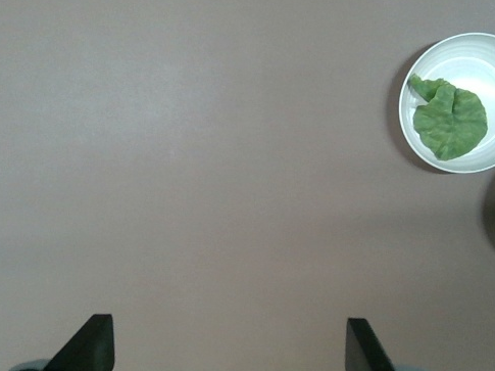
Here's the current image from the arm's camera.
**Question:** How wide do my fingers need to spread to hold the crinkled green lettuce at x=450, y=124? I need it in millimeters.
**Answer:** 102

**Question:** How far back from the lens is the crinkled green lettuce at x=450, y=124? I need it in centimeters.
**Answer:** 57.7

